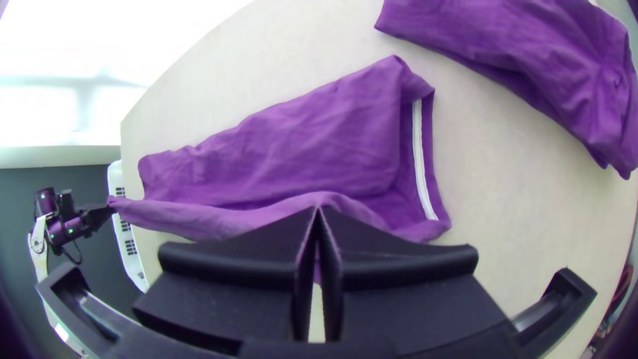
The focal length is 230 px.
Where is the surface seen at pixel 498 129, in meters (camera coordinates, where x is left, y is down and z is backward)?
(-0.166, -0.021, -0.162)

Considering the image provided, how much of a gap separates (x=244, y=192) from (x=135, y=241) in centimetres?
69.2

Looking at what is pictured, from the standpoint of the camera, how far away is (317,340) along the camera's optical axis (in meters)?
0.245

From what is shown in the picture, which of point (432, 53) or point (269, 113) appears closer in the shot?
point (432, 53)

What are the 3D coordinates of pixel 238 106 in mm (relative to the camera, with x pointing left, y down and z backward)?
(109, -62, -292)

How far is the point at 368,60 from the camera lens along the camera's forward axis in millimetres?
215

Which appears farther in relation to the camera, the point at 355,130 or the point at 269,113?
the point at 269,113

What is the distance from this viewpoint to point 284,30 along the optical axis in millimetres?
259

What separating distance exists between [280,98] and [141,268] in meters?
0.941

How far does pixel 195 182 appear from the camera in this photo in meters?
0.298

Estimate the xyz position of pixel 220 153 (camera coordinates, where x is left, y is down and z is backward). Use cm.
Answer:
(12.0, 0.2, -25.9)

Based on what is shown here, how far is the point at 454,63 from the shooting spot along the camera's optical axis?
17.8 centimetres

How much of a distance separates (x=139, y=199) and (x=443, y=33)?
751 mm

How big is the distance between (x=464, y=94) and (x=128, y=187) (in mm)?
846

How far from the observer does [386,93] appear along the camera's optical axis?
0.182 meters

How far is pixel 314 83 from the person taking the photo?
0.243 m

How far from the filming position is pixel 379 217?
193 millimetres

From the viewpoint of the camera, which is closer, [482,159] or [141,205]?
[482,159]

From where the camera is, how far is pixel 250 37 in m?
0.285

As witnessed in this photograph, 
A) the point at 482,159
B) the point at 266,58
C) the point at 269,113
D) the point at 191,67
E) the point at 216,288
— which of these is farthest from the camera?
the point at 191,67

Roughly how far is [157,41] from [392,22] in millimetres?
518

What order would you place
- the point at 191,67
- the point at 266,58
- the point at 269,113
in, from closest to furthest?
the point at 269,113 < the point at 266,58 < the point at 191,67

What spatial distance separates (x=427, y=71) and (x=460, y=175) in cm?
10.2
